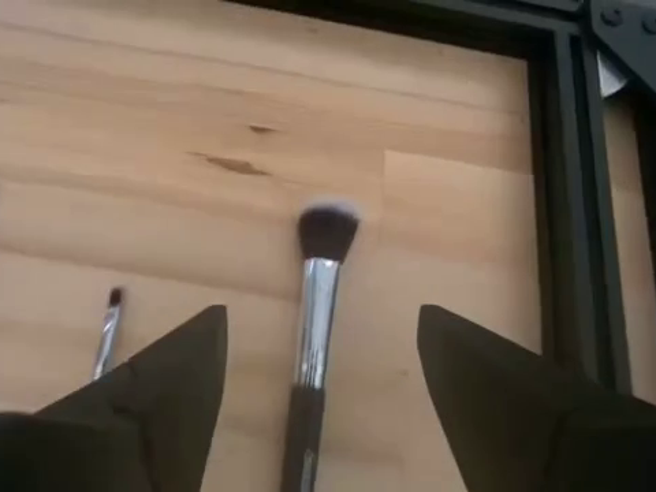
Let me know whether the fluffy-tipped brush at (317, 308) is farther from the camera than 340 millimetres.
No
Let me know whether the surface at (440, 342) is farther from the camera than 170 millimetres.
No
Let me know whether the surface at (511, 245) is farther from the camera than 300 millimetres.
No
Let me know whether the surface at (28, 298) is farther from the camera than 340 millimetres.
No
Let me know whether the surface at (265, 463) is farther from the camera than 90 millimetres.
Yes
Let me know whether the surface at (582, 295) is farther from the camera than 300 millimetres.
No
